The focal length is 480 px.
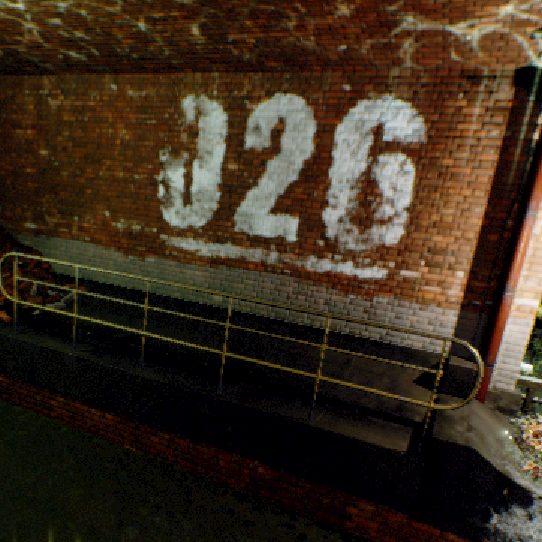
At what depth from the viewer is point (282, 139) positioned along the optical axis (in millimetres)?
7995

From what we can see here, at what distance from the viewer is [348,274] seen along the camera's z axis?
7659 mm

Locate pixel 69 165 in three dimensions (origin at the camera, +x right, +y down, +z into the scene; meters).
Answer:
(-3.99, -2.01, 9.57)

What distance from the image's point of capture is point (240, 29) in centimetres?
709

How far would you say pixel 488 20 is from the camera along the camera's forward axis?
6106 mm

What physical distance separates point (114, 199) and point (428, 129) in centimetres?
551

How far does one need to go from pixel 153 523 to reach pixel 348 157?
6.15 m

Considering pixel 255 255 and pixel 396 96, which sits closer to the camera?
pixel 396 96

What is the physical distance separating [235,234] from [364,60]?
3.07 meters

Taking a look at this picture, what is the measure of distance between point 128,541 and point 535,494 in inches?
218

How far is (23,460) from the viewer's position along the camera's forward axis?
24.2 feet

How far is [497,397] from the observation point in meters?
6.73

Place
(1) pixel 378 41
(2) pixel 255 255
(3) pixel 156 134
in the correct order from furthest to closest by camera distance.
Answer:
1. (3) pixel 156 134
2. (2) pixel 255 255
3. (1) pixel 378 41

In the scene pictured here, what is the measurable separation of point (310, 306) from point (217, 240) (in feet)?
6.54

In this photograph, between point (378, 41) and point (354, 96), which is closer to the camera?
point (378, 41)

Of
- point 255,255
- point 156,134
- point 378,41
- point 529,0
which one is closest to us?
point 529,0

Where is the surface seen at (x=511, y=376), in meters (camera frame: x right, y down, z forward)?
(3.35, 1.53, 6.92)

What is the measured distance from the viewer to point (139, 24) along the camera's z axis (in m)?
7.38

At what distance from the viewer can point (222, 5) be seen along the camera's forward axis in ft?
21.6

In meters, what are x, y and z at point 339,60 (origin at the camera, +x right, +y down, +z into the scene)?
(0.90, -2.84, 7.39)

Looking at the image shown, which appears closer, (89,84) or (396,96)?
(396,96)

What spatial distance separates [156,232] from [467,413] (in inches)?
234

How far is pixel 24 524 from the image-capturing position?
7471mm
